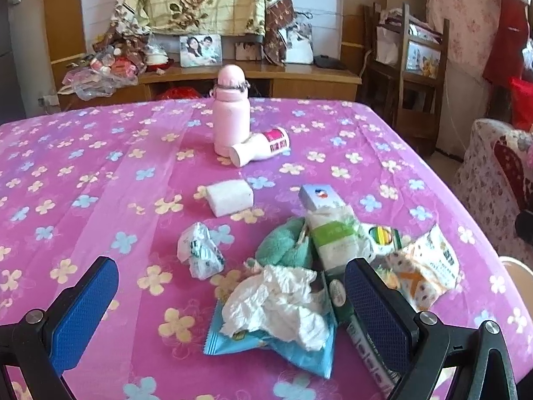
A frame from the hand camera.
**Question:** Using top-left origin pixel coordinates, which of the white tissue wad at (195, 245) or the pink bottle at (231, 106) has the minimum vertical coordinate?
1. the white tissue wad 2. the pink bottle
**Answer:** 2

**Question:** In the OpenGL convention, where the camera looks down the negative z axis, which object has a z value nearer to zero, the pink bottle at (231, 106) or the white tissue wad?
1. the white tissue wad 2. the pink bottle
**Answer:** 1

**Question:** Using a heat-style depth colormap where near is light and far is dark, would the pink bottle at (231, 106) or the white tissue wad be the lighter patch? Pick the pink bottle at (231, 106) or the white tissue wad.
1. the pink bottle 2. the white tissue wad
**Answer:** 2

